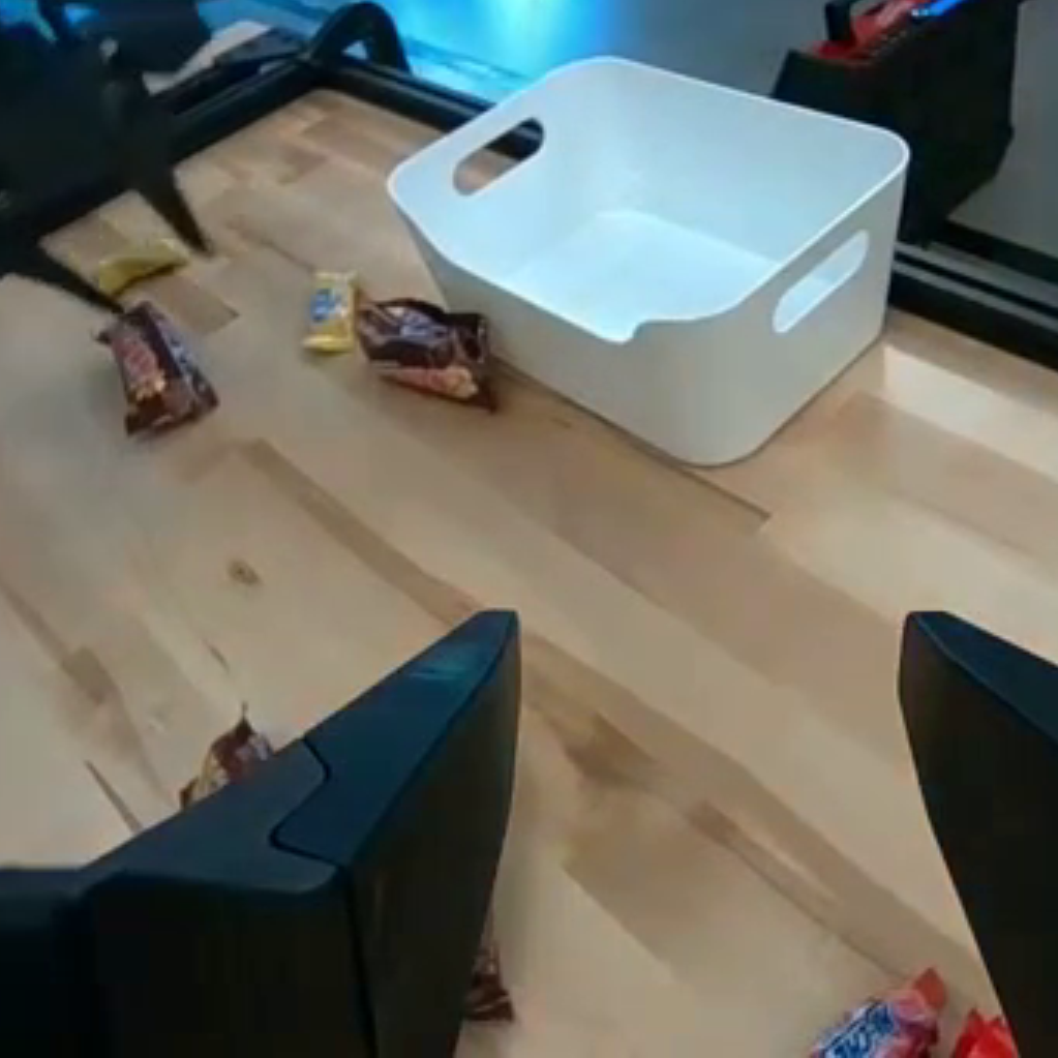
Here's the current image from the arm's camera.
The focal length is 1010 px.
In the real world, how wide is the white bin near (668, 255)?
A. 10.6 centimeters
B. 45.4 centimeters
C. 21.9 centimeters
C. 21.9 centimeters
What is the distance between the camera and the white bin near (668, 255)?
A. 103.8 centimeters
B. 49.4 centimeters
B. 49.4 centimeters
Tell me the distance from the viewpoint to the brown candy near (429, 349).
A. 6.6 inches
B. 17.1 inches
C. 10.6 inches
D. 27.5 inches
B. 17.1 inches
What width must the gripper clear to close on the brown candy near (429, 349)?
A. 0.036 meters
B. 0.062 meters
A. 0.036 meters
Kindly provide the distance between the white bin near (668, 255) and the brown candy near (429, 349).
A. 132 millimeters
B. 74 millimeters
A. 132 millimeters
